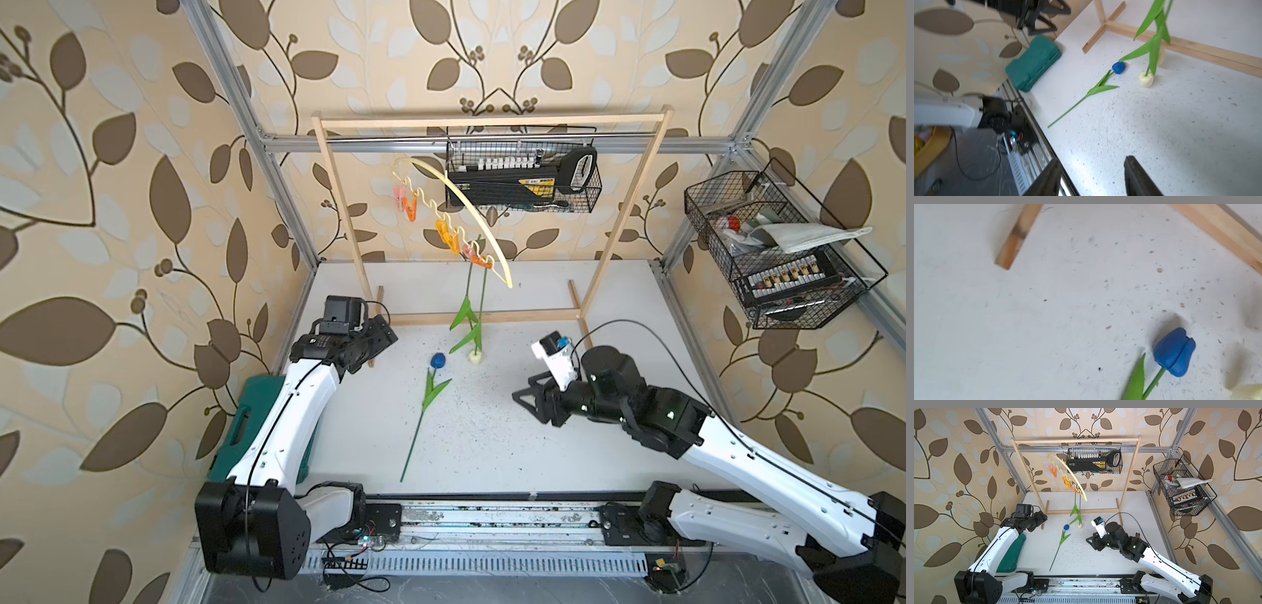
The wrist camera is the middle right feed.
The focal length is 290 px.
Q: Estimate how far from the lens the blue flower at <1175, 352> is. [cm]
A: 27.8 centimetres
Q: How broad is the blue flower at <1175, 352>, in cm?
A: 3.3 centimetres
